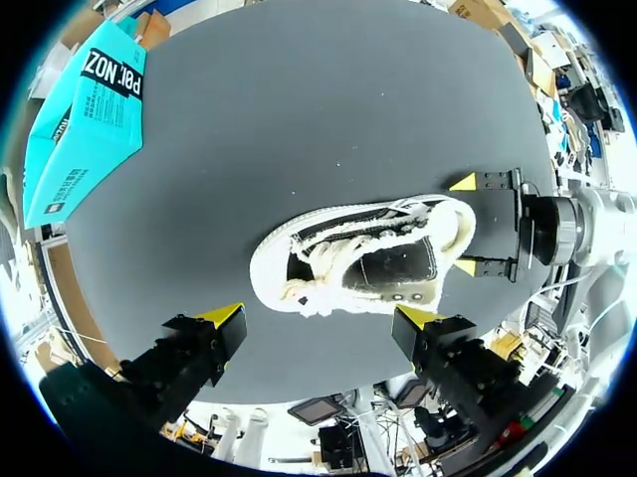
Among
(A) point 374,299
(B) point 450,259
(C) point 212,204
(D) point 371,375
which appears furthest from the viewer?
(D) point 371,375

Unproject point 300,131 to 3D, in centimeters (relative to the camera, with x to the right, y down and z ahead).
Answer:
(-2.3, -11.6, 22.0)

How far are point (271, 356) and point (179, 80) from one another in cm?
43.1

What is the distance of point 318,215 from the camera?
0.215 m

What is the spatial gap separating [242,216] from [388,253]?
16.4 cm

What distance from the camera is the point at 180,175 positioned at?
21.7 cm

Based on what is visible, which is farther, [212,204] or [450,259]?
[212,204]

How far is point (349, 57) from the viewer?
205 millimetres

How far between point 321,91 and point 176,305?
352mm

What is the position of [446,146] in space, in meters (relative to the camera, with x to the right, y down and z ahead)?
(0.172, -0.119, 0.233)

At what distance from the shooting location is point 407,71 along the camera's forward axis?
0.695ft

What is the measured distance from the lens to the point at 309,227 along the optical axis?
20.1 cm

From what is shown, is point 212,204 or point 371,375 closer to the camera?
point 212,204

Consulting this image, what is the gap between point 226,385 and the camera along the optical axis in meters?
0.274

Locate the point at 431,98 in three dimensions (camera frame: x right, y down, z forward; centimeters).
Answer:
(15.5, -18.9, 22.0)

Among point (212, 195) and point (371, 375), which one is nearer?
point (212, 195)

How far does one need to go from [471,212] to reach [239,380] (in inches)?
16.72

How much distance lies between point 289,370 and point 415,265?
251 mm

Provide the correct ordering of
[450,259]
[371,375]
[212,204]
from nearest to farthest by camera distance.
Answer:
[450,259]
[212,204]
[371,375]

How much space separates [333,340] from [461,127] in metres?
0.361

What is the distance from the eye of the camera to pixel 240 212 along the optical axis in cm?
23.0

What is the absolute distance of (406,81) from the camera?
0.705 ft

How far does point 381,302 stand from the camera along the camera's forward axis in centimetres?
16.0
